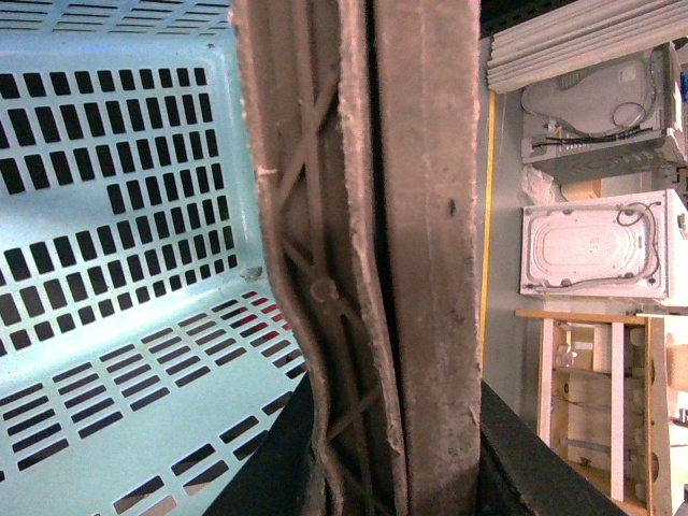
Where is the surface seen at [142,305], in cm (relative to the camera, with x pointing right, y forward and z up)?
(-15.8, 33.4, -3.4)

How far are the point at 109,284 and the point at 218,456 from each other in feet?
0.51

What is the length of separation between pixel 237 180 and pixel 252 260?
74mm

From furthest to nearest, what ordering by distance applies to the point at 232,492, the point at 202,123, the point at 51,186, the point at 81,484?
the point at 202,123, the point at 51,186, the point at 81,484, the point at 232,492

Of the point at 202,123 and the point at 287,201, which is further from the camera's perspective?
the point at 202,123

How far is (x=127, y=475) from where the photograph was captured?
231 millimetres

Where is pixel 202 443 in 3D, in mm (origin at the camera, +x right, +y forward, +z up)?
(-83, 249, -106)

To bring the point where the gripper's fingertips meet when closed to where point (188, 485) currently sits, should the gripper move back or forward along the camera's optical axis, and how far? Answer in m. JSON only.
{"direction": "forward", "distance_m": 0.126}

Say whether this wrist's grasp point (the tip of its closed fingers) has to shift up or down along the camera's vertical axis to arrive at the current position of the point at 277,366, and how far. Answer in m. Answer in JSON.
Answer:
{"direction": "down", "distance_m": 0.055}

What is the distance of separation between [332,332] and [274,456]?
2.2 centimetres

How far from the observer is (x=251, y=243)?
38.5 cm

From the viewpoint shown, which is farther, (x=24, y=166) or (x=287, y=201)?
(x=24, y=166)

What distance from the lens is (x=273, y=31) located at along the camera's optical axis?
0.07 m

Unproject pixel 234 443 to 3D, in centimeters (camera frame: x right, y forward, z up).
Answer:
(-6.4, 24.9, -10.6)

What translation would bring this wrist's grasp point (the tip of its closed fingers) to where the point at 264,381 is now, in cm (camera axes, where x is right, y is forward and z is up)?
(-6.4, 18.7, -6.2)

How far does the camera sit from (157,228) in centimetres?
32.6

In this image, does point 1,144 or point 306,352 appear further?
point 1,144

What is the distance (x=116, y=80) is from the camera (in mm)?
281

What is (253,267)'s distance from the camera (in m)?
0.39

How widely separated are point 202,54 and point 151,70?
0.04 metres

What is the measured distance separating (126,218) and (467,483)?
30.6cm

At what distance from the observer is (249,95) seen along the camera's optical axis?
6.9cm

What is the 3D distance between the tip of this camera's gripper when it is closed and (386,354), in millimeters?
34

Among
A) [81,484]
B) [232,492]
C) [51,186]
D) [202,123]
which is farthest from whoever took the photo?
[202,123]

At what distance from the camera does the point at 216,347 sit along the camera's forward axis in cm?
32.0

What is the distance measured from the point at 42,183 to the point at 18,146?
0.079ft

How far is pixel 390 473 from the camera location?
71 mm
